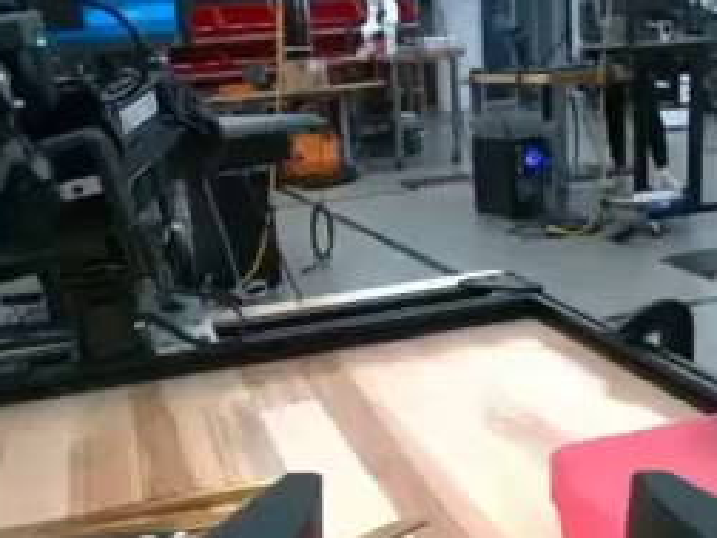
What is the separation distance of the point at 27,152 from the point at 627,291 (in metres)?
3.439

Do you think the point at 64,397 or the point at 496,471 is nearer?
the point at 496,471

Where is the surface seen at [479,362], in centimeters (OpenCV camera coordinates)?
(9.6, 7.5, 72.4)

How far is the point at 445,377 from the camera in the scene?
70.1 cm

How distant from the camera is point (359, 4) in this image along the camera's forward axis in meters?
5.250

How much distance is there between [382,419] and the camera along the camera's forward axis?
62.7cm

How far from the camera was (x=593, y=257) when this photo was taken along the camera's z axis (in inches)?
168.49

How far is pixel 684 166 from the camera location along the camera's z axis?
494.5cm

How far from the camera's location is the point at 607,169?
485.1 centimetres

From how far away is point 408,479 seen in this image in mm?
537

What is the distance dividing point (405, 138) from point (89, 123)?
16.073 ft

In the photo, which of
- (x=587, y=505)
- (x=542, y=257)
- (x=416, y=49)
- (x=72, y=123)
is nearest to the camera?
(x=587, y=505)

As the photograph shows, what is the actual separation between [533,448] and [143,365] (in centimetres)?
33.0

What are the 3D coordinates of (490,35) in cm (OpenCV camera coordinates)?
(75.6, -131.1, 534.7)

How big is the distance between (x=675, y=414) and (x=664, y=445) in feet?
0.610

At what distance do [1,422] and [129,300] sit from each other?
13.3cm

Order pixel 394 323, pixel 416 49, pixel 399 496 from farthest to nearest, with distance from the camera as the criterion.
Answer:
pixel 416 49 > pixel 394 323 > pixel 399 496

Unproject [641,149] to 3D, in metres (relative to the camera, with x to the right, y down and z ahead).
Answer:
(1.450, -0.604, 4.739)

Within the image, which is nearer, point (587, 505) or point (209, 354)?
point (587, 505)

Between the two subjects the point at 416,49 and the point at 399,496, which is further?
the point at 416,49

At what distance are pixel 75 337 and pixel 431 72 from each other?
4.822m

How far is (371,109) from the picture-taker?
5.456m

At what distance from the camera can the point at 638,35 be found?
4.623m
